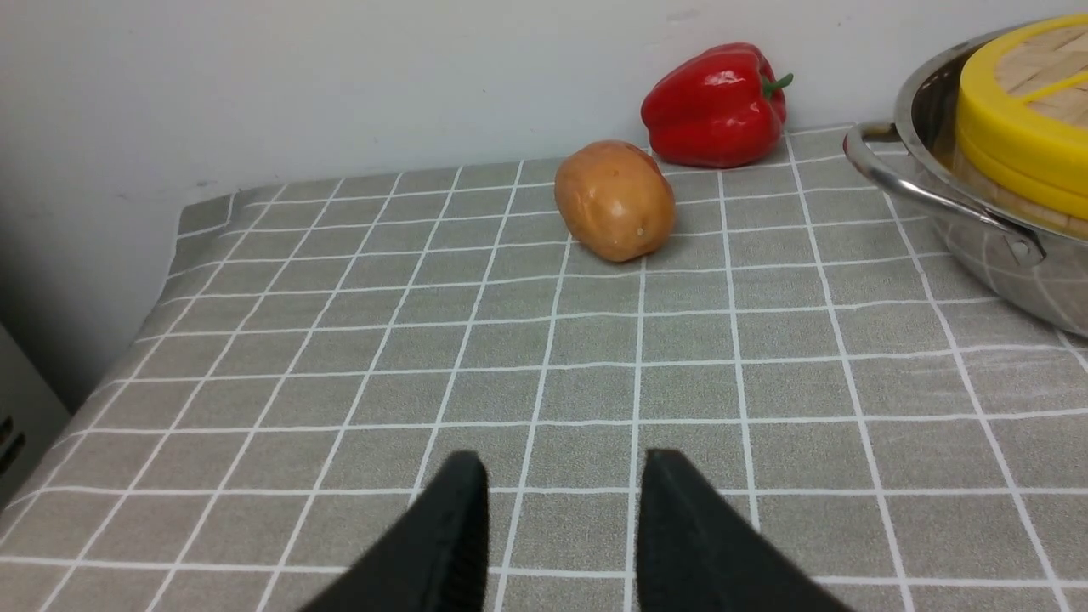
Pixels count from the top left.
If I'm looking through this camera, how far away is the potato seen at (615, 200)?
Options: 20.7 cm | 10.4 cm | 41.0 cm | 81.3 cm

41.0 cm

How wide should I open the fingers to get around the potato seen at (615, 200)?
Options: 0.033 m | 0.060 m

0.060 m

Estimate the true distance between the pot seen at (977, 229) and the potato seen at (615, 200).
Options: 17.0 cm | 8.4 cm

17.0 cm

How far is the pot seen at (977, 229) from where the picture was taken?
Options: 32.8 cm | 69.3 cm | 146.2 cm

32.8 cm

